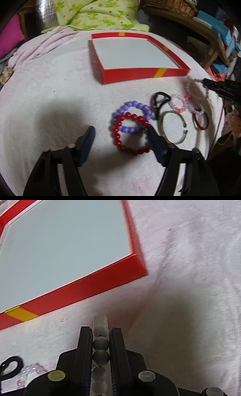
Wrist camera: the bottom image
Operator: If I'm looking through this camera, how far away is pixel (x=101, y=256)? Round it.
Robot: 22 centimetres
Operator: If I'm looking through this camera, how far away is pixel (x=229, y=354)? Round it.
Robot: 13 centimetres
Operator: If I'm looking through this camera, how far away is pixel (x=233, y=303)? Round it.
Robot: 14 centimetres
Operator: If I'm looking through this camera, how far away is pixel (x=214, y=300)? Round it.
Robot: 15 centimetres
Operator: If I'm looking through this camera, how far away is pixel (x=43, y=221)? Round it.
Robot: 32 centimetres
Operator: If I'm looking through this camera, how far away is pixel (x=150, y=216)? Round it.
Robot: 22 centimetres
